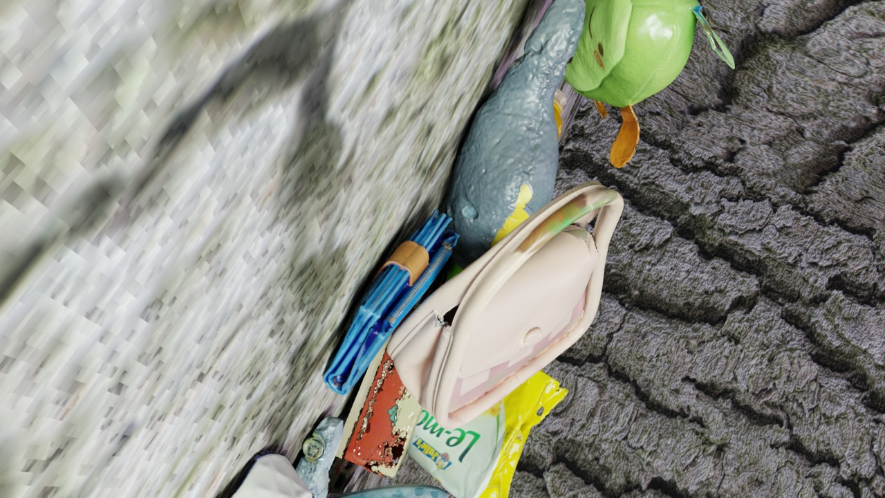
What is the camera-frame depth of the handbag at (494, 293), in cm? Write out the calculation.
Edge pixels: (398, 376), (624, 201)
Real size parallel to the image plane ≈ 22.8 cm
Size in pixels = √((624 - 398)² + (376 - 201)²) = 286 px
Focal length ≈ 630 px
Distance from the camera = focal length × real size / size in pixels = 630 × 22.8 / 286 = 50.2 cm
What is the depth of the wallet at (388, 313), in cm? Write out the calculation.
Edge pixels: (451, 216), (325, 384)
Real size parallel to the image plane ≈ 16.3 cm
Size in pixels = √((451 - 325)² + (384 - 216)²) = 210 px
Distance from the camera = focal length × real size / size in pixels = 630 × 16.3 / 210 = 48.9 cm
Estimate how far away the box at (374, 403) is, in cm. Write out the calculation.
Edge pixels: (385, 343), (339, 458)
Real size parallel to the image plane ≈ 12.8 cm
Size in pixels = √((385 - 339)² + (458 - 343)²) = 124 px
Distance from the camera = focal length × real size / size in pixels = 630 × 12.8 / 124 = 65.0 cm
